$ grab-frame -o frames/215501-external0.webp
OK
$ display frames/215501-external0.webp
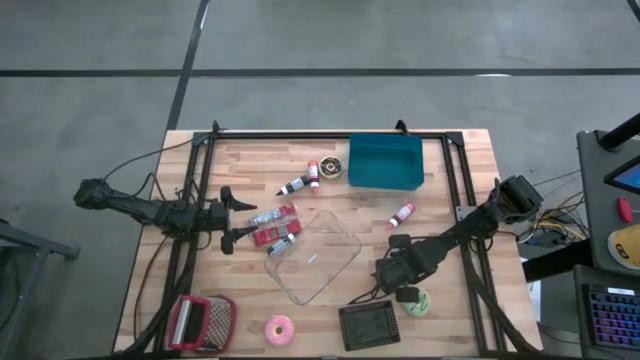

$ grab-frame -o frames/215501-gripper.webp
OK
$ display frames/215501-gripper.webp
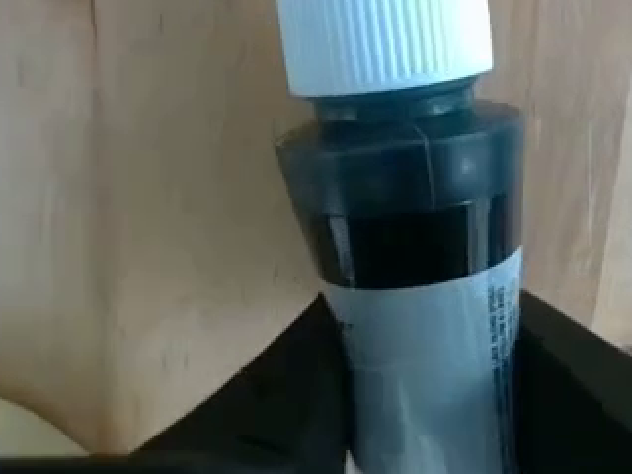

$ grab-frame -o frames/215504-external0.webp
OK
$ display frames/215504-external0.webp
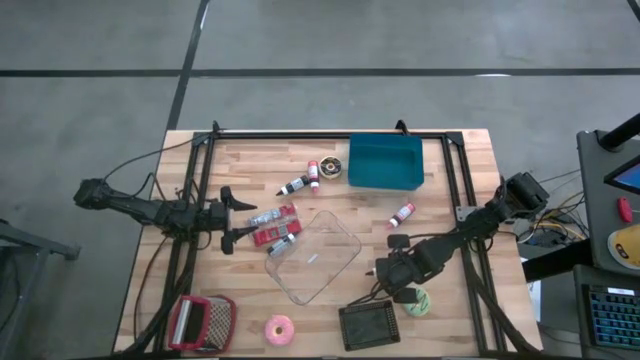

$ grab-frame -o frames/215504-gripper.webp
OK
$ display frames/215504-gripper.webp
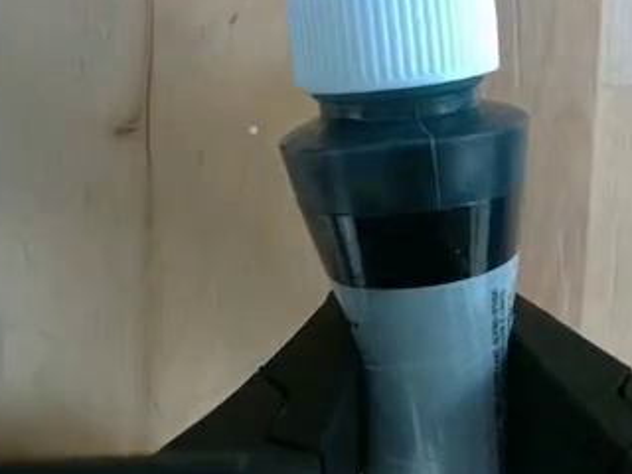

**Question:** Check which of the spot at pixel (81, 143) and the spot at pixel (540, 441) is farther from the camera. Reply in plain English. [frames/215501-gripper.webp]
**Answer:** the spot at pixel (81, 143)

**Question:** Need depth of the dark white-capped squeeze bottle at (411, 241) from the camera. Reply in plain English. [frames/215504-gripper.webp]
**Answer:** Roughly 3.1 in from the viewpoint.

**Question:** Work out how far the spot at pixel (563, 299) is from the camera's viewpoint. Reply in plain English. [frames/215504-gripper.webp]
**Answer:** It's about 5.4 in away.

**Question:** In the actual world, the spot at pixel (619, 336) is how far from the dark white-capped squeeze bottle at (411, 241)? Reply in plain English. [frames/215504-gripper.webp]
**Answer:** That's roughly 3.3 in.

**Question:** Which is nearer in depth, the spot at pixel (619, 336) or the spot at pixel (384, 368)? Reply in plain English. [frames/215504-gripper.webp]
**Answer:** That would be the spot at pixel (384, 368).

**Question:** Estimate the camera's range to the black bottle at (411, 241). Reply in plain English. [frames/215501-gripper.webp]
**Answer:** The depth is 3.1 in.

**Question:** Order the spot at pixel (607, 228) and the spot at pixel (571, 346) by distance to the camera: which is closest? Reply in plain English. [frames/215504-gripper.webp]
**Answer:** The spot at pixel (571, 346) is closest.

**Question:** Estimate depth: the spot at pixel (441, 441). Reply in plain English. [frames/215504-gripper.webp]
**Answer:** It's 3.3 in away.

